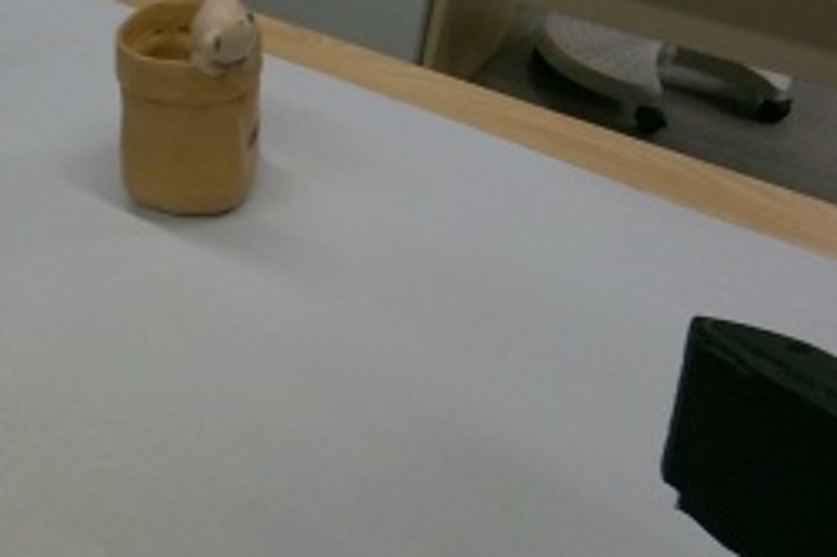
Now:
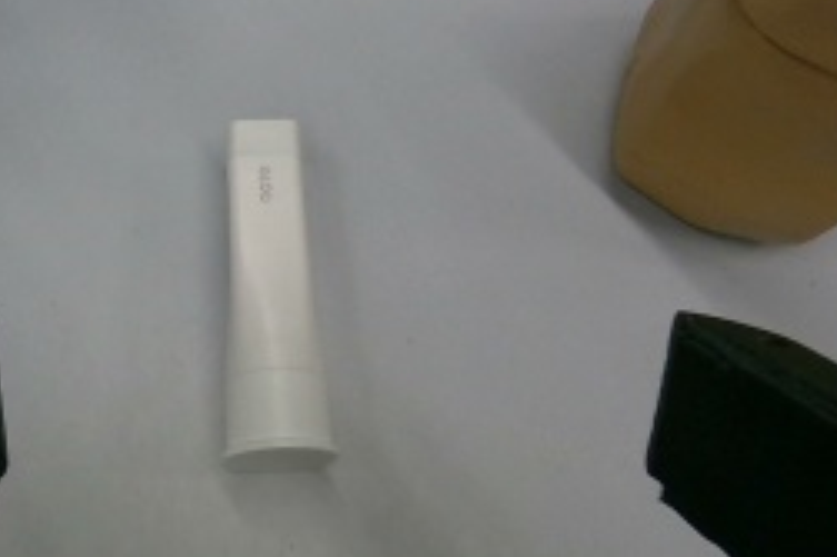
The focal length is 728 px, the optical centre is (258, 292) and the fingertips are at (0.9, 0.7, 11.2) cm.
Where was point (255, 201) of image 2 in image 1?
out of view
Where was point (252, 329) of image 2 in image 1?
out of view
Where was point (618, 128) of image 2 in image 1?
[126, 178]
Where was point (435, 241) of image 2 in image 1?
[31, 256]
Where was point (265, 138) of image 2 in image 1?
out of view
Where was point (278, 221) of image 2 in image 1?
out of view
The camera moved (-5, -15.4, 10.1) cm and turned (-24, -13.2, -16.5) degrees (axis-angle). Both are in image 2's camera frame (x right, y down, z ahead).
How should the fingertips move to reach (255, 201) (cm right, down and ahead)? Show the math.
In image 1: out of view, so can't triangulate
Depth: about 18.1 cm
Right of the camera = (x - centre x) * depth / focal length = (255 - 258) * 18.1 / 728 = -0.1 cm
Down from the camera = (y - centre y) * depth / focal length = (201 - 292) * 18.1 / 728 = -2.3 cm
Offset = (right, down, depth) - fingertips = (-0.1, -2.3, 18.1) - (0.9, 0.7, 11.2) = (-1.0, -3.0, 6.9) cm
Between the fingers? no
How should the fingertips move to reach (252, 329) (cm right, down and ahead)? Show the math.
In image 1: out of view, so can't triangulate
Depth: about 16.9 cm
Right of the camera = (x - centre x) * depth / focal length = (252 - 258) * 16.9 / 728 = -0.1 cm
Down from the camera = (y - centre y) * depth / focal length = (329 - 292) * 16.9 / 728 = 0.9 cm
Offset = (right, down, depth) - fingertips = (-0.1, 0.9, 16.9) - (0.9, 0.7, 11.2) = (-1.0, 0.2, 5.7) cm
Between the fingers? no
